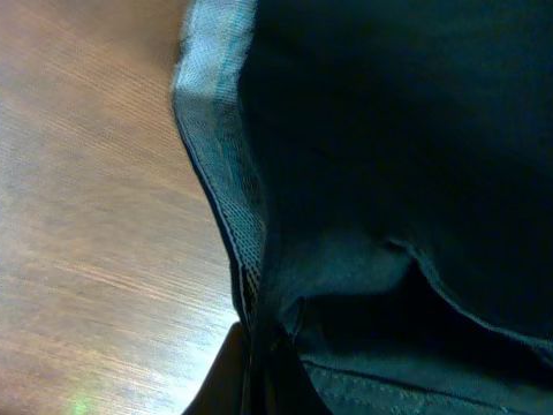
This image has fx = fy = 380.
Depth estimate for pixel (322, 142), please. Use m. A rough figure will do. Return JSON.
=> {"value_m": 0.21}
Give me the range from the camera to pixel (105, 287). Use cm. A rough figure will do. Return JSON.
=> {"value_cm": 22}
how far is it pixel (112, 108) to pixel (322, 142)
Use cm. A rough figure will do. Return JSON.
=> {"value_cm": 11}
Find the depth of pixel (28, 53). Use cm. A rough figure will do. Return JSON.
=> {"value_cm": 17}
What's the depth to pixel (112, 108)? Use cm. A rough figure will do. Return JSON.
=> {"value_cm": 19}
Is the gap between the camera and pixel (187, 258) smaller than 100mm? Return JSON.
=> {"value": false}
